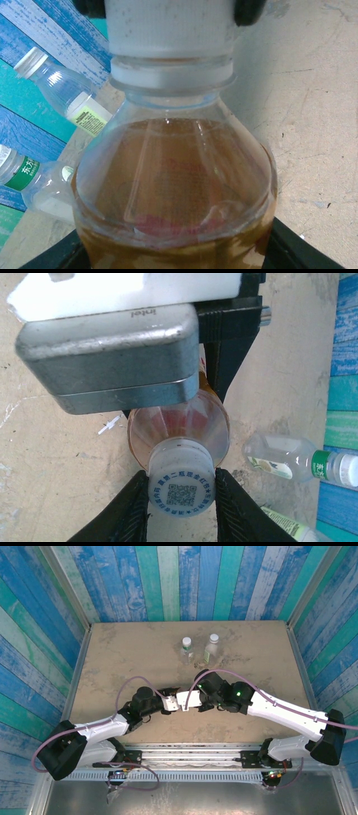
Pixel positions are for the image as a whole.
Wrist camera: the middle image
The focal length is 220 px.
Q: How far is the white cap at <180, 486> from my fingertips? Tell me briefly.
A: From the fingertips, the distance to the white cap at <180, 486> comes to 0.7 centimeters.
